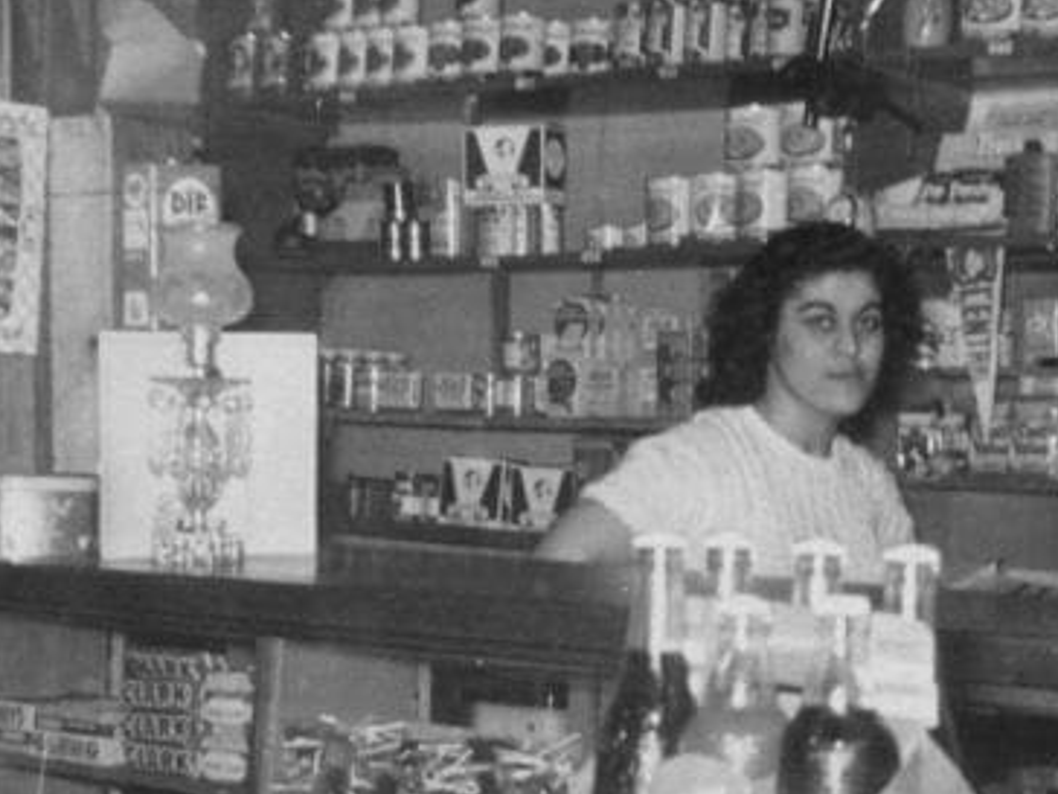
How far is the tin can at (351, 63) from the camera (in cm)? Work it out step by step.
Edge pixels: (354, 27), (351, 92)
Real size ≈ 16.7 cm
Size in the image = √((354 - 351)² + (92 - 27)²) = 65 px
Focal length ≈ 2460 px
Distance = focal length × real size / size in the image = 2460 × 16.7 / 65 = 632.0 cm
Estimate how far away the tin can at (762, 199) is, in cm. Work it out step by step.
Edge pixels: (762, 166), (762, 240)
Real size ≈ 16.5 cm
Size in the image = 240 - 166 = 74 px
Distance = focal length × real size / size in the image = 2460 × 16.5 / 74 = 548.5 cm
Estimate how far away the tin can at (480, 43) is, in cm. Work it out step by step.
Edge pixels: (481, 17), (481, 77)
Real size ≈ 14.7 cm
Size in the image = 77 - 17 = 60 px
Distance = focal length × real size / size in the image = 2460 × 14.7 / 60 = 602.7 cm
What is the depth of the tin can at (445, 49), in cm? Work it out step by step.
Edge pixels: (446, 19), (445, 79)
Real size ≈ 14.9 cm
Size in the image = √((446 - 445)² + (79 - 19)²) = 60 px
Distance = focal length × real size / size in the image = 2460 × 14.9 / 60 = 610.9 cm
